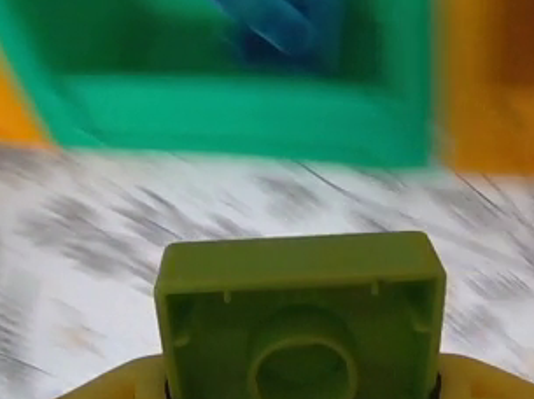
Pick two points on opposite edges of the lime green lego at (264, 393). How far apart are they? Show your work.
Actual span: about 3.1 cm
Edge pixels: (170, 393), (431, 393)
Apparent span = 431 - 170 = 261 px
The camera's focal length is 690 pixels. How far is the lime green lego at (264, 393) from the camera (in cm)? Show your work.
Depth = focal length * actual span / apparent span = 690 * 3.1 / 261 = 8.2 cm
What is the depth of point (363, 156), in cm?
18.7
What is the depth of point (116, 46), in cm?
22.8
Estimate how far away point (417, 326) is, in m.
0.08
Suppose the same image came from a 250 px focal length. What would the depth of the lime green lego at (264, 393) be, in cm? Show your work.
Depth = focal length * actual span / apparent span = 250 * 3.1 / 261 = 3.0 cm
